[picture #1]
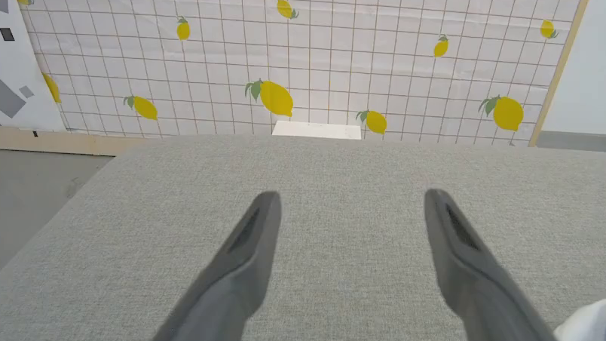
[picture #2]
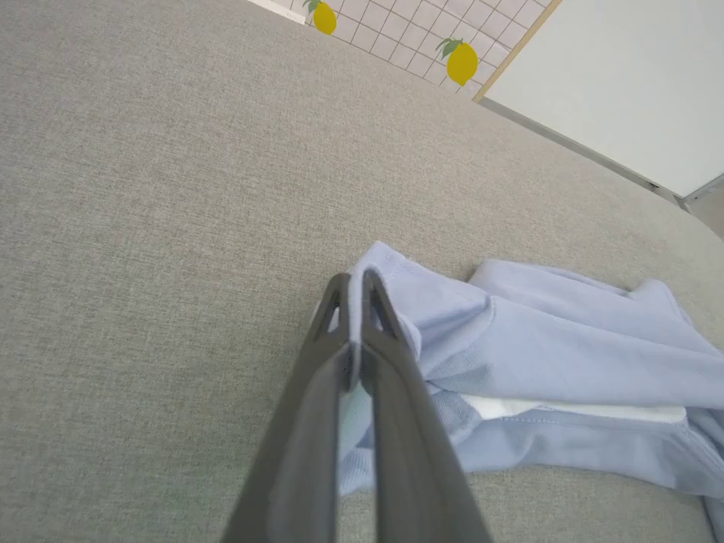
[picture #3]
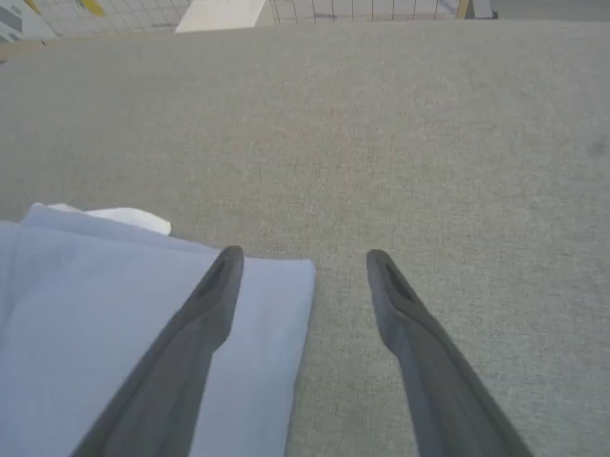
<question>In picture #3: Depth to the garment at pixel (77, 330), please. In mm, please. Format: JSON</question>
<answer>{"value_mm": 205}</answer>
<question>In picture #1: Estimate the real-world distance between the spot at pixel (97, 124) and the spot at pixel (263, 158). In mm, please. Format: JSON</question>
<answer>{"value_mm": 767}</answer>
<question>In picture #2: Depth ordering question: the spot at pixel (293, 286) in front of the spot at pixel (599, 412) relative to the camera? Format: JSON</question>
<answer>{"value": true}</answer>
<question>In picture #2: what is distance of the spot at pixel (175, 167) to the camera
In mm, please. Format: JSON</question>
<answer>{"value_mm": 198}</answer>
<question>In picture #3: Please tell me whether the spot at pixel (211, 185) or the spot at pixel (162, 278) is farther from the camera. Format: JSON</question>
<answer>{"value": "spot at pixel (211, 185)"}</answer>
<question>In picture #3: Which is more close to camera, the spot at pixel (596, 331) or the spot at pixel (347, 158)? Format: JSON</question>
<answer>{"value": "spot at pixel (596, 331)"}</answer>
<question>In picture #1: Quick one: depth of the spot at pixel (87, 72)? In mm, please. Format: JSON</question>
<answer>{"value_mm": 902}</answer>
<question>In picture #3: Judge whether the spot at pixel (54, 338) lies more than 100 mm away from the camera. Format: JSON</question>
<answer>{"value": true}</answer>
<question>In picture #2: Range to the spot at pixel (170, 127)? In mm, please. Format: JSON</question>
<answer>{"value_mm": 209}</answer>
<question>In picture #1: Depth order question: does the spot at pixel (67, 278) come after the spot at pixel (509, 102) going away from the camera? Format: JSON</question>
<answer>{"value": false}</answer>
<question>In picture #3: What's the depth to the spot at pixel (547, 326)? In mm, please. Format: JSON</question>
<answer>{"value_mm": 180}</answer>
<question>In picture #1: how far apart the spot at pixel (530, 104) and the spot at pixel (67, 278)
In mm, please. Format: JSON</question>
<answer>{"value_mm": 925}</answer>
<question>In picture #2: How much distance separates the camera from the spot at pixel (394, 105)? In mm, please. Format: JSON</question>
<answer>{"value_mm": 332}</answer>
